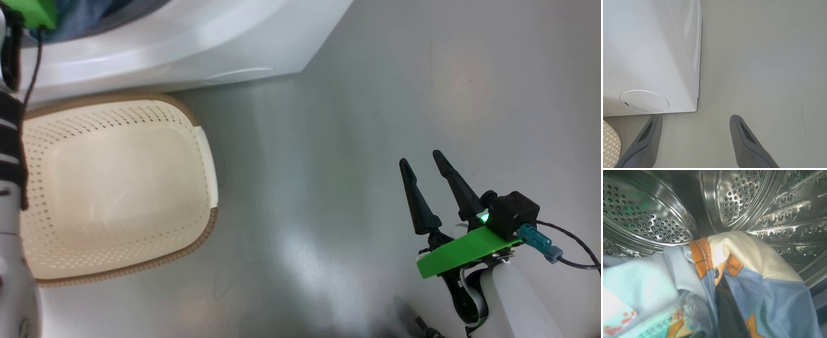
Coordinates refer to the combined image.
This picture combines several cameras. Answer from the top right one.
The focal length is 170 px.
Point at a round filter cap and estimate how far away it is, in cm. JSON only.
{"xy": [644, 101], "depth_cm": 36.6}
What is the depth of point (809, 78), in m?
0.402
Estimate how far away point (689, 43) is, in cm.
35.3
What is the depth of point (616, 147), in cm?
39.0
